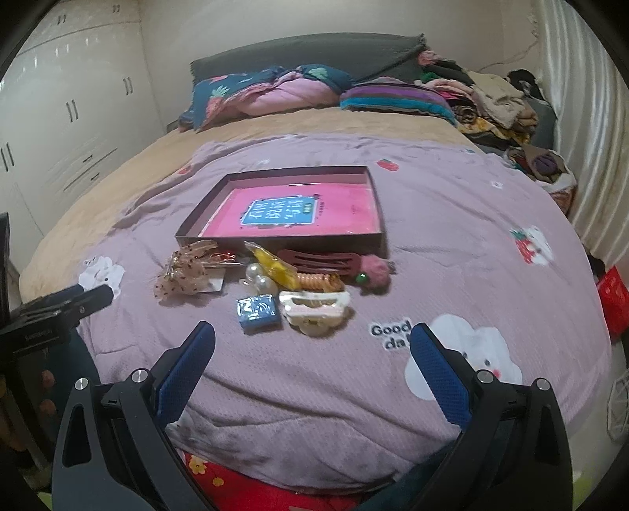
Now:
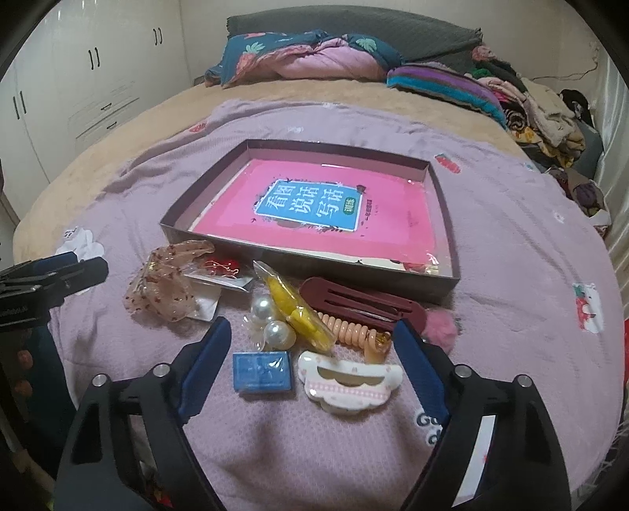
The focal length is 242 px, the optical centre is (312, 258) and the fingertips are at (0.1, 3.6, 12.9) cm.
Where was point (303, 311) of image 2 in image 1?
[279, 263]
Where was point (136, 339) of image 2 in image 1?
[163, 316]
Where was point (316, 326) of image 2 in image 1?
[288, 271]
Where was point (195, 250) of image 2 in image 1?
[205, 246]
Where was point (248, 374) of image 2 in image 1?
[248, 310]
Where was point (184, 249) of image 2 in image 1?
[197, 246]
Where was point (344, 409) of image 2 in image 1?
[314, 323]
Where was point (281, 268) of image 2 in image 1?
[263, 245]
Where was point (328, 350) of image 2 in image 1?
[298, 289]
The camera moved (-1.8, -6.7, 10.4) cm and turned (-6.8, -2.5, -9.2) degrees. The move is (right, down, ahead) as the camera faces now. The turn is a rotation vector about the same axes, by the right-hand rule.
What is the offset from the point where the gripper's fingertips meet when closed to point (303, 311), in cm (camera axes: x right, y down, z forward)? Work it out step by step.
Same point in image 1: (279, 263)
Lens distortion: small
Corrected for the turn = (279, 263) rotated by (6.8, 2.5, 9.2) degrees = (291, 230)
Parallax in y = 230 - 311 = -81 px
Pixels from centre = 230 - 258 = -28 px
Depth = (focal length * move down - pixels from centre * move ahead) / parallax = (242 * (-6.7) - (-28) * 10.4) / (-81) = (-1621.4 - (-291.2)) / (-81) = -1330.2 / (-81) = 16.4 cm
Right of the camera = (x - centre x) * depth / focal length = (303 - 312) * 16.4 / 242 = -0.6 cm
Down from the camera = (y - centre y) * depth / focal length = (311 - 258) * 16.4 / 242 = 3.6 cm
From the fingertips = (right, down, depth) - fingertips = (-0.6, 3.6, 16.4) - (0.1, 3.6, 12.9) = (-0.7, 0.0, 3.5) cm
Between the fingers? no
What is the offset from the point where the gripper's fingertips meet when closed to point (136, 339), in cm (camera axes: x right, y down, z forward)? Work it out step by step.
Same point in image 1: (163, 316)
Lens distortion: too large to triangulate
Depth: about 18.0 cm
Right of the camera: about -17.3 cm
Down from the camera: about 7.9 cm
From the fingertips = (right, down, depth) - fingertips = (-17.3, 7.9, 18.0) - (0.1, 3.6, 12.9) = (-17.4, 4.3, 5.1) cm
Between the fingers? no
